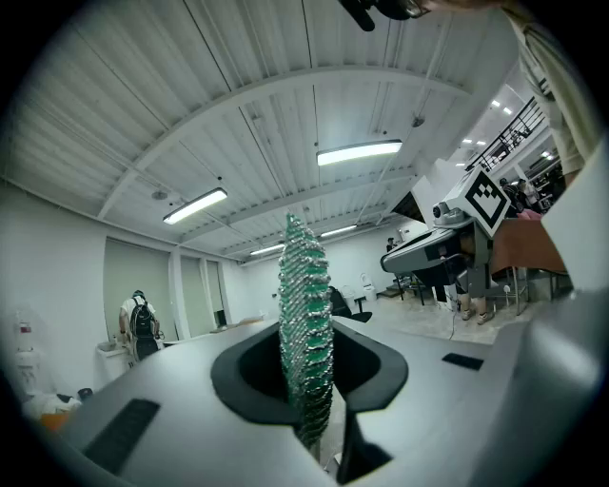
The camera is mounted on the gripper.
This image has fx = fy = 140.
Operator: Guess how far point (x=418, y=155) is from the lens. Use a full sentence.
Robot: In this image, the depth of point (x=418, y=155) is roughly 2.10 meters.
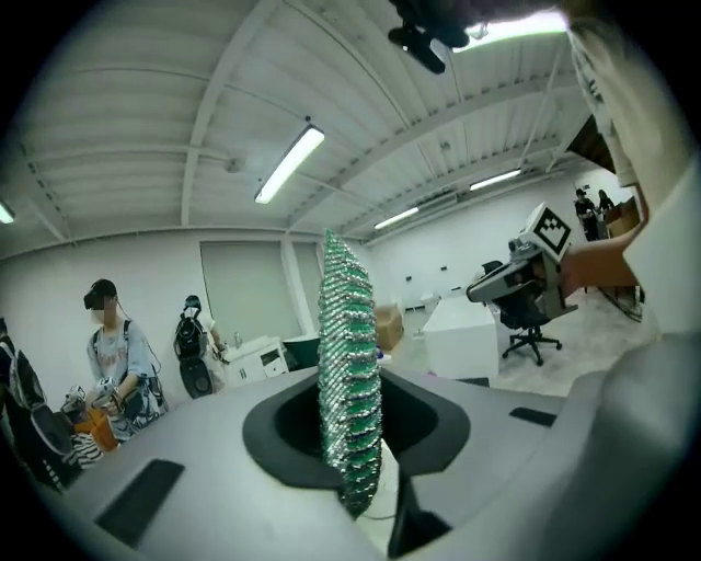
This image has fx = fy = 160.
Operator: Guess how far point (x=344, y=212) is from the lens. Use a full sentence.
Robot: In this image, the depth of point (x=344, y=212) is roughly 3.55 meters.
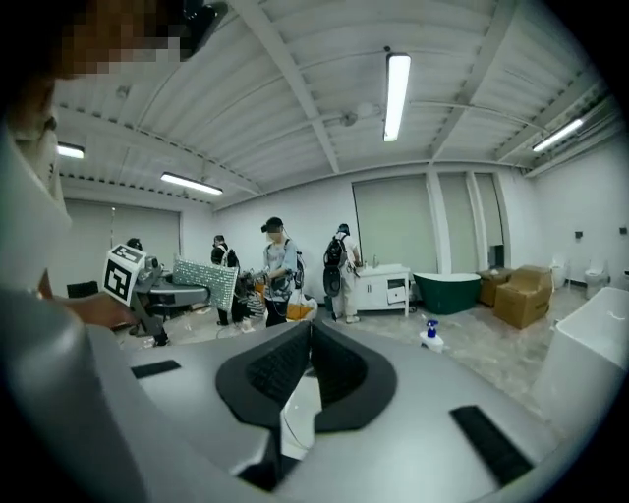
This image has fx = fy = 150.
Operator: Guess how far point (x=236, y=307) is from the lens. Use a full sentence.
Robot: In this image, the depth of point (x=236, y=307) is roughly 2.81 meters.
